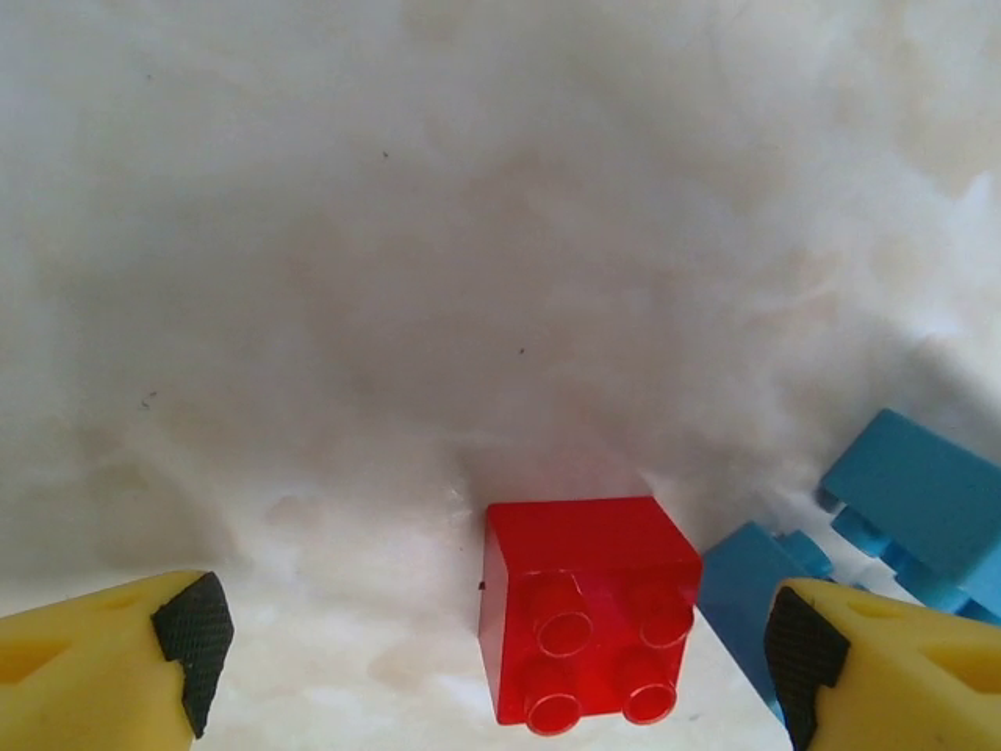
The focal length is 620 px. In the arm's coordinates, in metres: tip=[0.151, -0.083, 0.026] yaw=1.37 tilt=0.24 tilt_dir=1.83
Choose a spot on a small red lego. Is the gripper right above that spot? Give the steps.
Small red lego: pixel (585, 618)
Going straight down, the gripper lands at: (493, 598)
Offset right in the image ≈ 0.012 m
Offset up in the image ≈ -0.001 m
Image right, in the arm's axes = (cos(yaw), sin(yaw)) = (cos(1.37), sin(1.37)) = (0.199, 0.980)
Image up, in the arm's axes = (-sin(yaw), cos(yaw)) = (-0.980, 0.199)
Move = offset right × image right + offset up × image up = 0.012 × (0.199, 0.980) + (-0.001) × (-0.980, 0.199) = (0.003, 0.012) m
Target = tip + move = (0.151, -0.083) + (0.003, 0.012) = (0.154, -0.071) m
Length of the move = √(0.003² + 0.012²) = 0.012 m
Lined up (within 0.02 m)? 0.012 < 0.02, so yes
